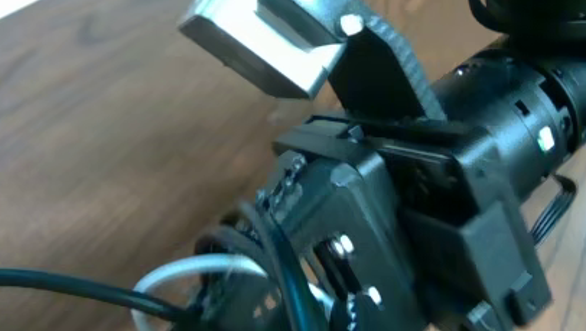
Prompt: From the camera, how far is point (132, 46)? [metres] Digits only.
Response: 0.490

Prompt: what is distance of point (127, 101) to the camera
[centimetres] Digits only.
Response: 44.0

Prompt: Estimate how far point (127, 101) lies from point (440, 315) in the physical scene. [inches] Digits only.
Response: 14.6

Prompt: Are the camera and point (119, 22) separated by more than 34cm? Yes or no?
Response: Yes

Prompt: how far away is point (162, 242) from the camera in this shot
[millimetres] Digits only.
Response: 353

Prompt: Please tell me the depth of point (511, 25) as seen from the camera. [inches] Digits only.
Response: 6.2

